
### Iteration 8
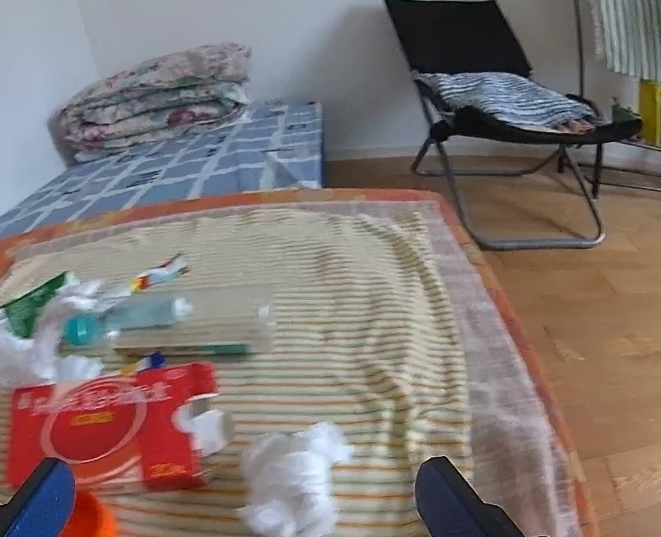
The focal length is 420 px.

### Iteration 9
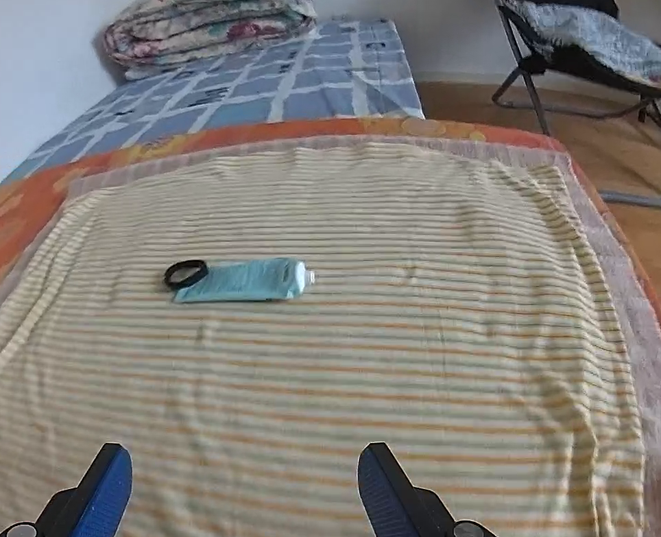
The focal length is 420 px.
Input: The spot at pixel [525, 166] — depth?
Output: 0.423 metres
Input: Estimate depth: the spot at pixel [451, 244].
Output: 0.334 metres
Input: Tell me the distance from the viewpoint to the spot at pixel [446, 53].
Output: 1.571 metres
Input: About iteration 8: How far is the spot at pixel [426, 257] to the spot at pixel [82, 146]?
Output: 1.422 metres
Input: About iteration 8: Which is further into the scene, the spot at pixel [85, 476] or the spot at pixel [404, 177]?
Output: the spot at pixel [404, 177]
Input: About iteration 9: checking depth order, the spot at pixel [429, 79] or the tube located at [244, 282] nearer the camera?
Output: the tube located at [244, 282]
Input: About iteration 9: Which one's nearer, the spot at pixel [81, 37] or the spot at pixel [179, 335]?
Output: the spot at pixel [179, 335]
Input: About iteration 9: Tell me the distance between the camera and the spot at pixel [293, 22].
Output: 1.191 metres
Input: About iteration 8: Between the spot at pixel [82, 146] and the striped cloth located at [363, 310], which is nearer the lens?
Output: the striped cloth located at [363, 310]
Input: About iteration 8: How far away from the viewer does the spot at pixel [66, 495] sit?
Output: 0.080 metres
